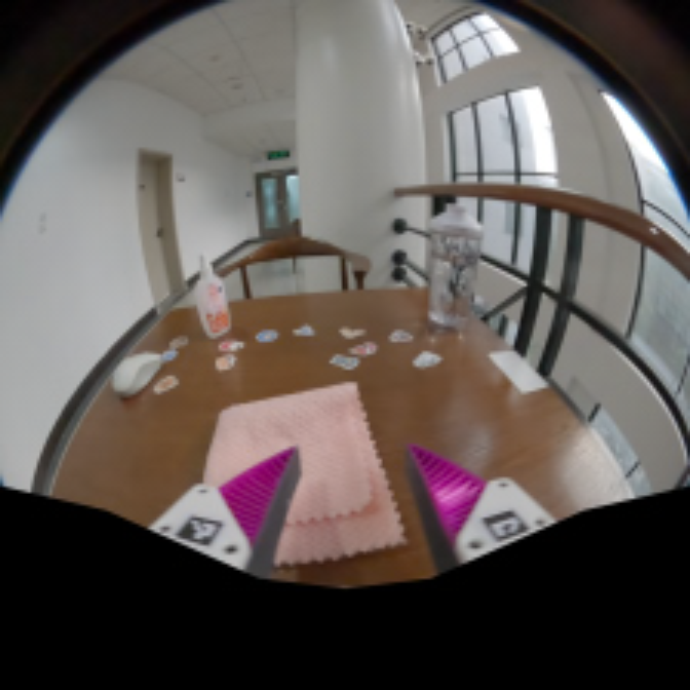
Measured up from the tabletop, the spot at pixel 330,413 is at 3.1 cm.
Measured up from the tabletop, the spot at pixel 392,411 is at 0.0 cm.
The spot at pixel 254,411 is 3.3 cm above the tabletop.
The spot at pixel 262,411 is 3.4 cm above the tabletop.
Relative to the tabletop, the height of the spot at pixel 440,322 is 1.7 cm.
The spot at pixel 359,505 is 1.8 cm above the tabletop.
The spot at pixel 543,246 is 16.0 cm above the tabletop.
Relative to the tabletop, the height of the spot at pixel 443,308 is 4.2 cm.
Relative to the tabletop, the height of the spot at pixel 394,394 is 0.0 cm.
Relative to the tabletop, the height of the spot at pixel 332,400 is 3.9 cm.
